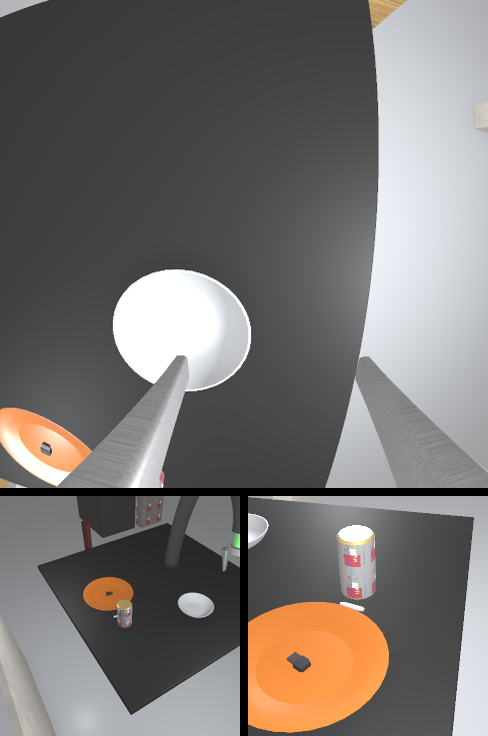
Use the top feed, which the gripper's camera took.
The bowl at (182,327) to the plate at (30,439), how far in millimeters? 452 millimeters.
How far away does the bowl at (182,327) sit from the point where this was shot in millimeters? 364 millimeters.
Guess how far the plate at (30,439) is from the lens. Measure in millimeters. 392 millimeters.
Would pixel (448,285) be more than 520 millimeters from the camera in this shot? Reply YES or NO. YES.
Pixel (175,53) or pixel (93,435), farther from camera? Pixel (93,435).
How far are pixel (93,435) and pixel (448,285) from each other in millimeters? 1609 millimeters.
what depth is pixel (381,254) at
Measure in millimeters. 1212 millimeters.
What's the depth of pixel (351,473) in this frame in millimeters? 1551 millimeters.
